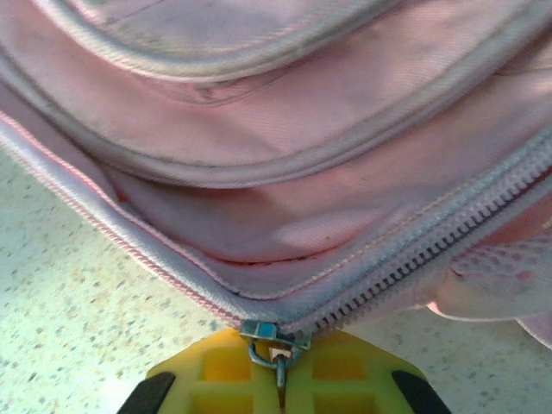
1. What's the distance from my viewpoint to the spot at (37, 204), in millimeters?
around 192 millimeters
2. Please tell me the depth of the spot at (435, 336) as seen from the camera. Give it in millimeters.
around 145 millimeters
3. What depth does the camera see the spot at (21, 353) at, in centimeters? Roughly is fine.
around 17 centimeters
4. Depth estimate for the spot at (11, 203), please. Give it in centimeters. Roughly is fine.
around 20 centimeters
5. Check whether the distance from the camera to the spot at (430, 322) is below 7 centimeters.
no
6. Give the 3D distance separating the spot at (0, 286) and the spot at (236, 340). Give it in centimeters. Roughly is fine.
around 18 centimeters
